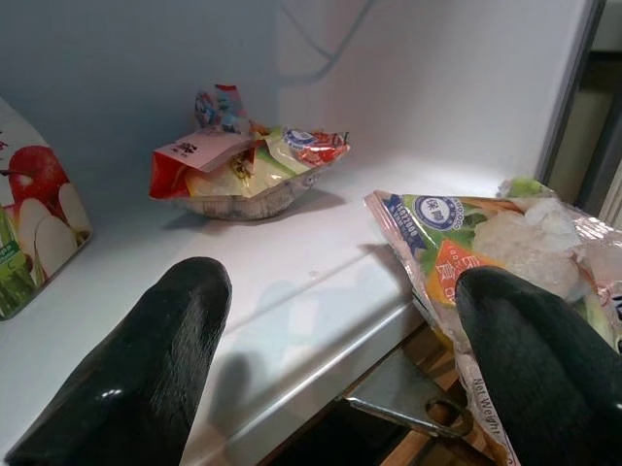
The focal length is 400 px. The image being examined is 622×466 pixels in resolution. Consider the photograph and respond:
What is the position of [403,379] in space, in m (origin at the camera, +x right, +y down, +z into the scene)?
(0.042, 0.066, 0.180)

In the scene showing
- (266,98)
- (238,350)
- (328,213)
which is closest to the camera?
(238,350)

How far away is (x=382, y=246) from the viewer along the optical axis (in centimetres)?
21.1

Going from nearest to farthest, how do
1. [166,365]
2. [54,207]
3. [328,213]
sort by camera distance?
[166,365] → [54,207] → [328,213]

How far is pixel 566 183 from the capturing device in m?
0.267

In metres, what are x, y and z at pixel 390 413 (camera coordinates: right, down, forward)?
(0.033, 0.076, 0.167)

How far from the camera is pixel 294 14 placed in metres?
0.320

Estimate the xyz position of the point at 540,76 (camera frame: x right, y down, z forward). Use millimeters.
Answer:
(148, -104, 250)

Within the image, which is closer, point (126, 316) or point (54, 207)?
point (126, 316)

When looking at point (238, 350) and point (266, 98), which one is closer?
point (238, 350)

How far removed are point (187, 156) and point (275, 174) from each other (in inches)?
2.01

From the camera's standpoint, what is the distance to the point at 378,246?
0.211 metres

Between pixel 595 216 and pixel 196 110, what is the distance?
278mm

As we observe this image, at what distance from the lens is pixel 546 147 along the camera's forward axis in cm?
26.3

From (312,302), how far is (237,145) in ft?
0.333

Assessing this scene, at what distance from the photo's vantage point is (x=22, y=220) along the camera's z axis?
16.1cm

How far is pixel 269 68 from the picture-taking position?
1.049 ft

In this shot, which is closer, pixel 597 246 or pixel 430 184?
pixel 597 246

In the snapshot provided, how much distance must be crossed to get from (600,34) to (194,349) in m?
0.282

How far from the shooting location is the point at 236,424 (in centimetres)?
12.8

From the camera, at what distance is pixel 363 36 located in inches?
12.88

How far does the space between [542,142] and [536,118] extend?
16 mm

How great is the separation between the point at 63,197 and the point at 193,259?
13.3 centimetres
